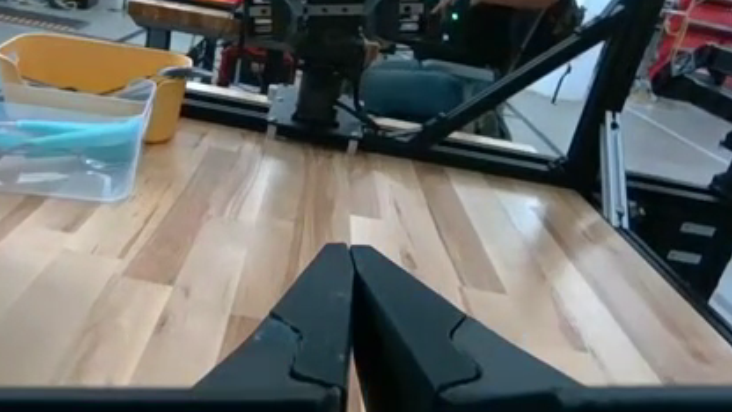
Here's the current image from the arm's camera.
Prompt: Could you estimate how far the point at <632, 261> is from the camera in centimetres?
Response: Around 62.2 cm.

Prompt: If you stretched a string from the point at <189, 213> straight to the point at <261, 131>, how long would it be in centimetres?
Response: Around 26.5 cm.

Prompt: Depth to the point at <261, 131>, please. [centimetres]
Response: Around 74.3 cm.

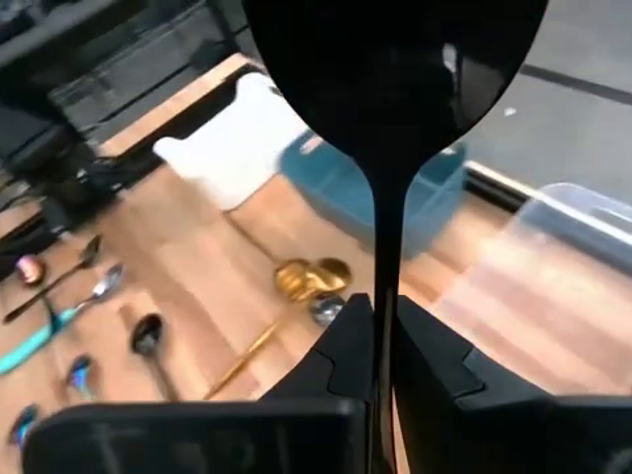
Prompt: Could you estimate how far the point at <503, 74> is from the camera in centimetres?
Response: Around 8.1 cm.

Prompt: If you stretched a string from the black spoon at <390, 79> straight to the point at <439, 382>, how long would it be in centimetres?
Response: Around 5.6 cm.

Prompt: Depth to the black spoon at <390, 79>, please. [centimetres]
Response: Around 8.1 cm.

